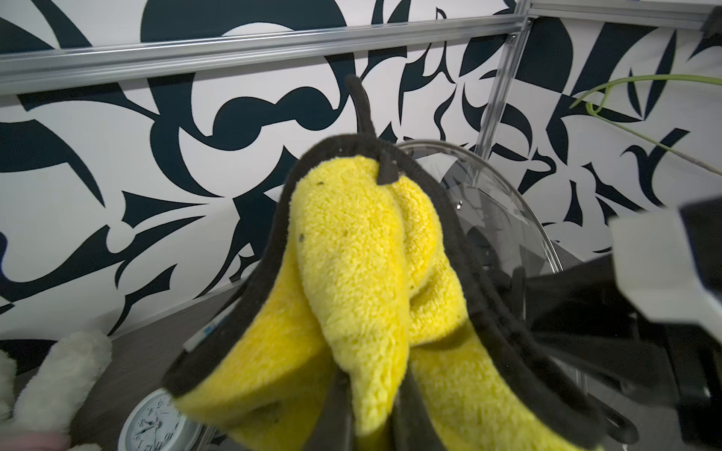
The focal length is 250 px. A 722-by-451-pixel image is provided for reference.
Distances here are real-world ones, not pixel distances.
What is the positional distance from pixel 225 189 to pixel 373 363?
1.585ft

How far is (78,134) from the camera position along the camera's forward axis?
0.318 metres

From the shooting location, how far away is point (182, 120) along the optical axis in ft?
1.224

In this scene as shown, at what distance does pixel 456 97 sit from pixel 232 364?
2.341 ft

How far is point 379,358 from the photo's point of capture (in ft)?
0.213

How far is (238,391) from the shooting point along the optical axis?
3.12 inches

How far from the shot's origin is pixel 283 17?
1.231 ft

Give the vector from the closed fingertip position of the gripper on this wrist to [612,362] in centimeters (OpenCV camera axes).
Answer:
(13.1, 2.3, 4.0)

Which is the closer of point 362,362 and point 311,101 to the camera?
point 362,362

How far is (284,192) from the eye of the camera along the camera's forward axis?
0.099m

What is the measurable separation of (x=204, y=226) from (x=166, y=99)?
0.212m

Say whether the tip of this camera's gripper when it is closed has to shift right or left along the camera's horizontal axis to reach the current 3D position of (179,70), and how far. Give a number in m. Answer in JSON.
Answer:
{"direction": "left", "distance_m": 0.240}

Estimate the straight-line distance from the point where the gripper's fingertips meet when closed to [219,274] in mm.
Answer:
552

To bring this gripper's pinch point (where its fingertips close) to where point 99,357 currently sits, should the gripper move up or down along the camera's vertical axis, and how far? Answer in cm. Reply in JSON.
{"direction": "down", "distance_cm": 13.6}

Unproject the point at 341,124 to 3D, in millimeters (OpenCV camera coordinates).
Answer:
(-54, -178, 519)

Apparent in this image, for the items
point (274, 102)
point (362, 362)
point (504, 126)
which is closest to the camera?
point (362, 362)

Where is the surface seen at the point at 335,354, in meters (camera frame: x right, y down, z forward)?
(-0.009, 0.035, 0.069)

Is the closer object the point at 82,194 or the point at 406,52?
the point at 82,194

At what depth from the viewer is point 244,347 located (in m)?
0.083

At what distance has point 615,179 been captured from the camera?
1.809ft

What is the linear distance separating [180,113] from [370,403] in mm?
449

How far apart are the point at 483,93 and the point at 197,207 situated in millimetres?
724

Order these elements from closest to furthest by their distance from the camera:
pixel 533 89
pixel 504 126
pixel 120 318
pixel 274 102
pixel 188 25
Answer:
1. pixel 188 25
2. pixel 274 102
3. pixel 120 318
4. pixel 533 89
5. pixel 504 126

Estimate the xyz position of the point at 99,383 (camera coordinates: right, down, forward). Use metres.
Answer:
(-0.428, 0.249, 0.402)

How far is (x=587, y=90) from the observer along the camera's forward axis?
542 mm

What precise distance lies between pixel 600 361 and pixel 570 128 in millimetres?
631
